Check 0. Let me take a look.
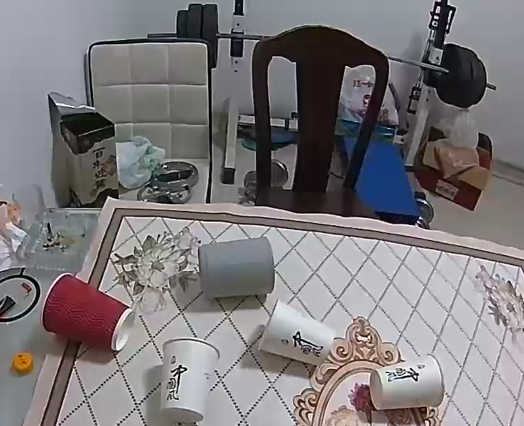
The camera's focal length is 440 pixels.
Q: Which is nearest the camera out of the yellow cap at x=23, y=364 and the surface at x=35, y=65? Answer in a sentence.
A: The yellow cap at x=23, y=364 is closest.
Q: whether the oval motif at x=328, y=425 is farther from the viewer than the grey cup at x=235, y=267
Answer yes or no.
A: No.
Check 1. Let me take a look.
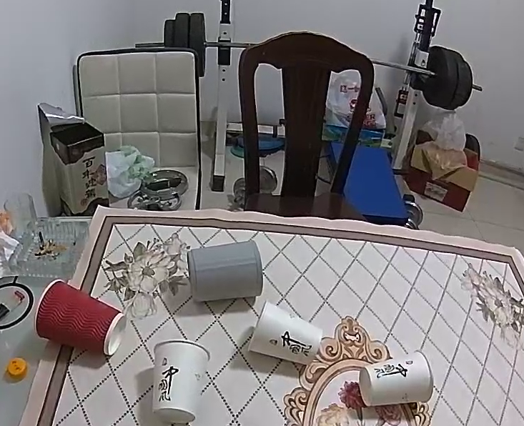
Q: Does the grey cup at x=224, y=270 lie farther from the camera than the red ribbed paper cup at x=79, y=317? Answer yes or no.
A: Yes.
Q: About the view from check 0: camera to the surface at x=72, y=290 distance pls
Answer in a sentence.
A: That's 53.4 centimeters.
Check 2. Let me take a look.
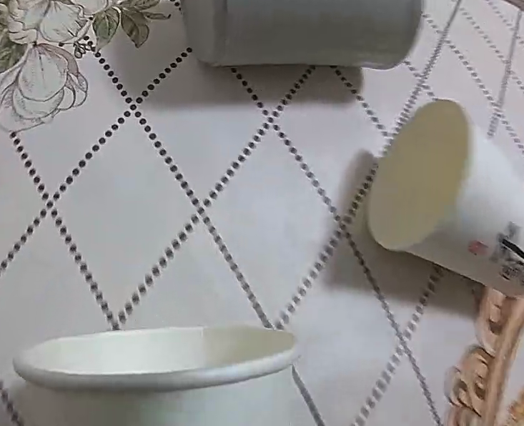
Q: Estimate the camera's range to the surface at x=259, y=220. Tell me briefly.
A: 20.5 centimeters.
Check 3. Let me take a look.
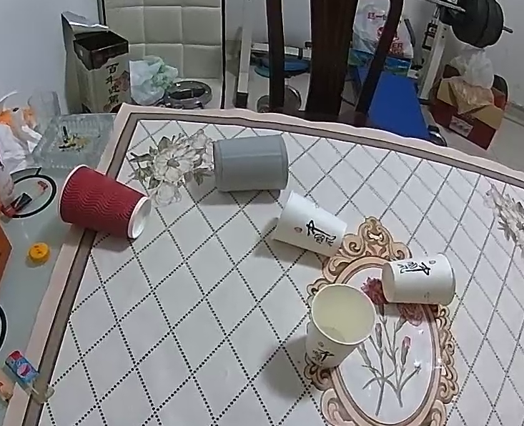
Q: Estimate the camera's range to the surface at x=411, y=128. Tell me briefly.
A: Close to 180.8 centimeters.
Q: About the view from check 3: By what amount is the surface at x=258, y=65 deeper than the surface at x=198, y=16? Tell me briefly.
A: Just about 111.7 centimeters.
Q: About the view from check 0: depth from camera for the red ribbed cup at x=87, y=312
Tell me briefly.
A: Roughly 52.4 centimeters from the viewpoint.
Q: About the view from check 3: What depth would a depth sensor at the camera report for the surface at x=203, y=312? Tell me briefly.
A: About 53.7 centimeters from the camera.
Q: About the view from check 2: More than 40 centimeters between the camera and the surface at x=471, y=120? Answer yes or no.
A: No.
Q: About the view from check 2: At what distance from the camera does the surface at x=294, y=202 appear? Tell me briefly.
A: Roughly 21.2 centimeters from the viewpoint.
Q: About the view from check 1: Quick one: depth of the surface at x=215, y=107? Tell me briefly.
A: Maybe 247.7 centimeters.
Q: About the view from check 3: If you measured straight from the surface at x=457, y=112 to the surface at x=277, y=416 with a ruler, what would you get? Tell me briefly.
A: Approximately 219.5 centimeters.
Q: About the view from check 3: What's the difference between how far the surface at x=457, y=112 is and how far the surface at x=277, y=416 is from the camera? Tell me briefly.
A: Approximately 174.5 centimeters.
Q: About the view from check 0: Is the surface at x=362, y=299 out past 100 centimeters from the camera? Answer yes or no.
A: No.
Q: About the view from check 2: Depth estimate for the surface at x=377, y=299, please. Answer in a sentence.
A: It's 20.8 centimeters away.
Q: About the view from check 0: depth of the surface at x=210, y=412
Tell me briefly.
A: Roughly 50.5 centimeters.
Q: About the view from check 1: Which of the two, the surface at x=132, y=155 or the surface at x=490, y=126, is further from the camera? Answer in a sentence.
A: The surface at x=490, y=126 sits farther back.
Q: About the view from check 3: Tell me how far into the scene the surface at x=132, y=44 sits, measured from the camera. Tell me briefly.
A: Approximately 142.8 centimeters.
